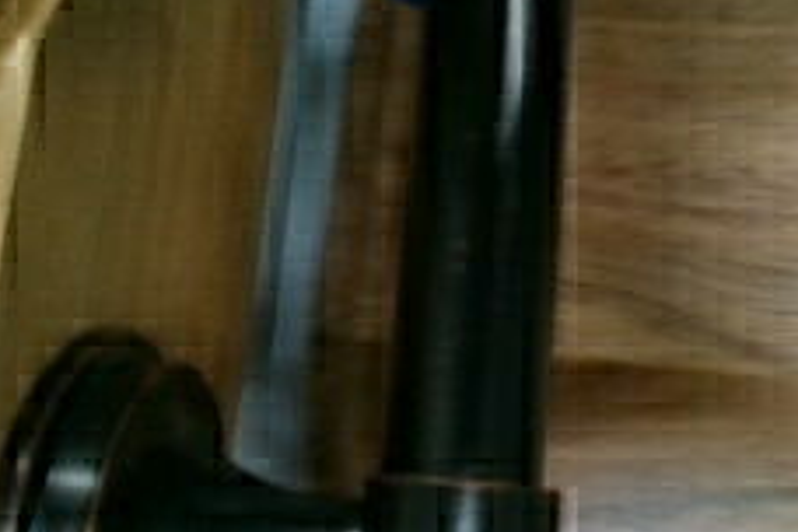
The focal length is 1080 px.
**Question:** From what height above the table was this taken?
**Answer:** 21.0 cm

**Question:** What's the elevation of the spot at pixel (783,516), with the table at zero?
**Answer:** 0.0 cm

